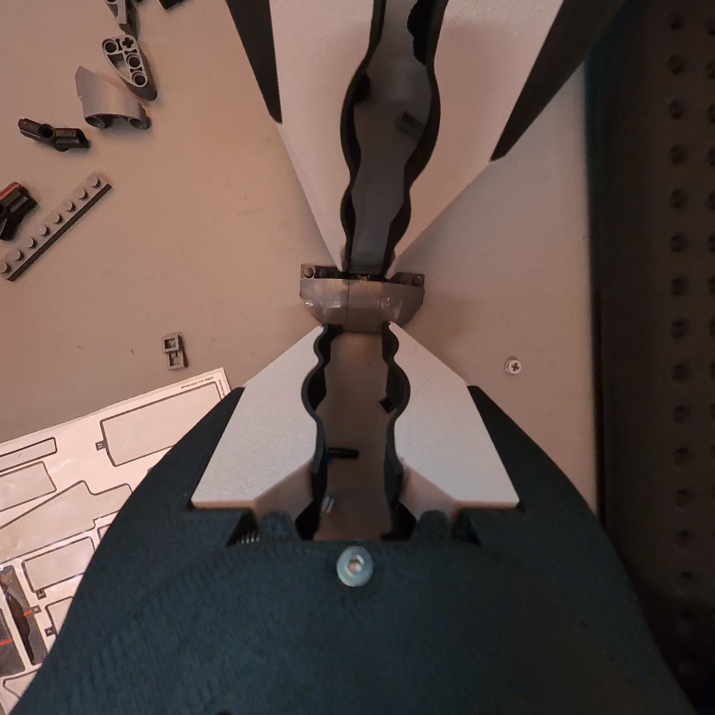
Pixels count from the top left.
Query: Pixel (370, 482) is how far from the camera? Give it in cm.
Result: Around 16.1 cm
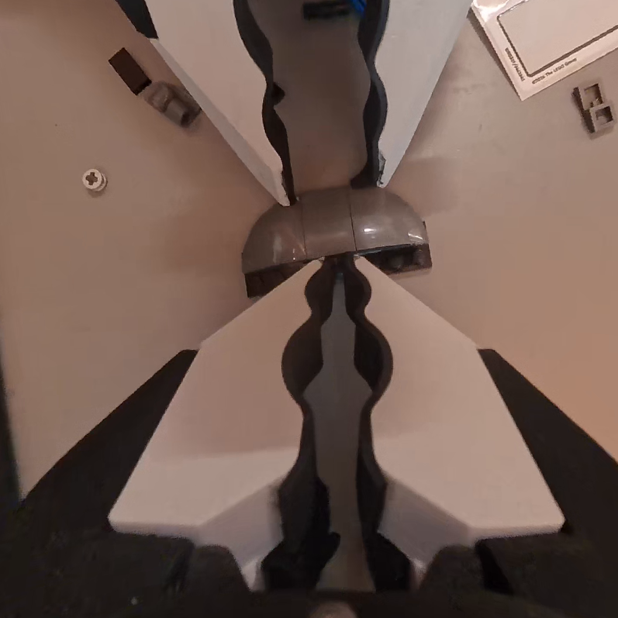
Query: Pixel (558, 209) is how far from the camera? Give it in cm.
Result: Around 15.2 cm
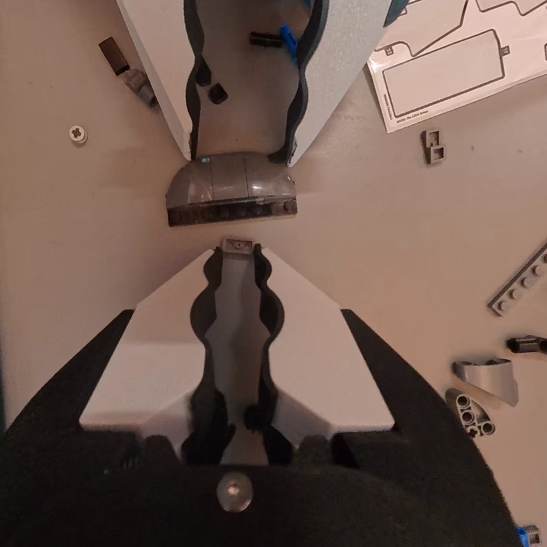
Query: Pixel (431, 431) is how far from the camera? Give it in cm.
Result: Around 6.6 cm
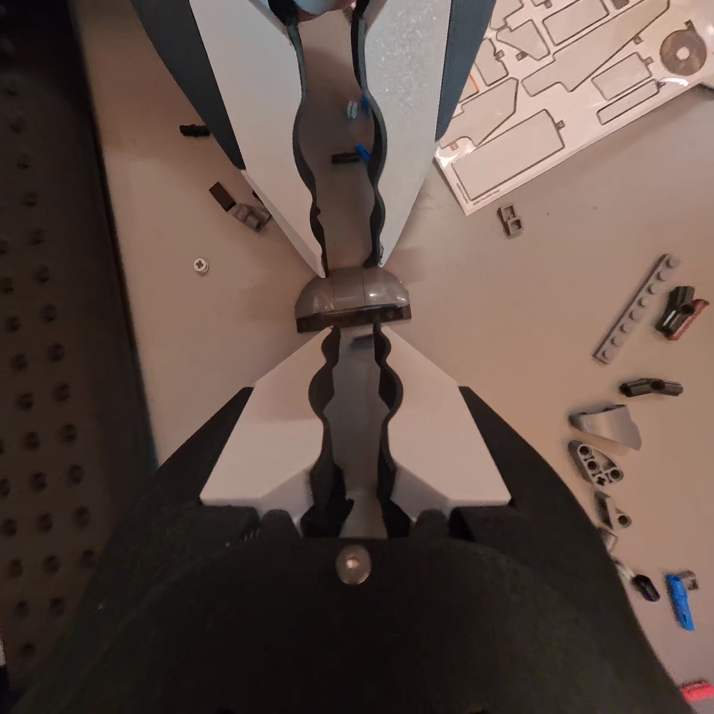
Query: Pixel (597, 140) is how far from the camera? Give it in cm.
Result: Around 16.2 cm
